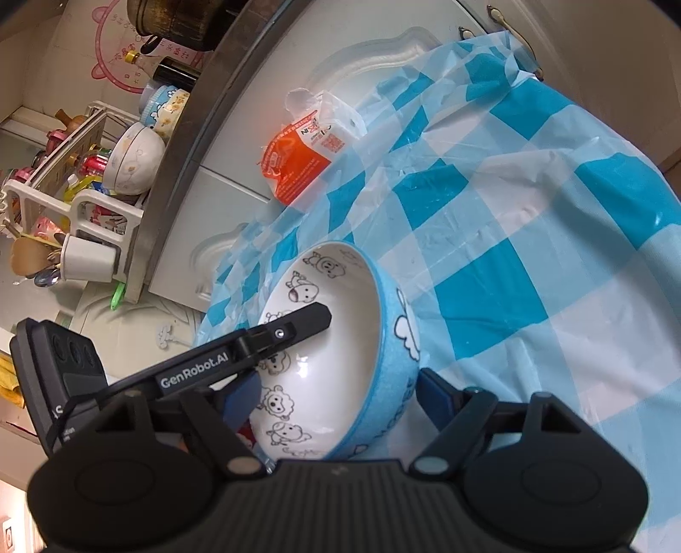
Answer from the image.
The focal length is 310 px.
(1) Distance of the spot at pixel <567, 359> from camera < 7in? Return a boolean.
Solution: True
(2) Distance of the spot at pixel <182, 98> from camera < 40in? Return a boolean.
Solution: True
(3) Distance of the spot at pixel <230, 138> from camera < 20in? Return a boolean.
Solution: True
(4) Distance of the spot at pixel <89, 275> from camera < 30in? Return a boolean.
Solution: True
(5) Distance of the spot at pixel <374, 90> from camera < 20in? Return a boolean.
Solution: True
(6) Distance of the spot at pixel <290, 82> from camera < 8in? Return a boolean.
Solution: False
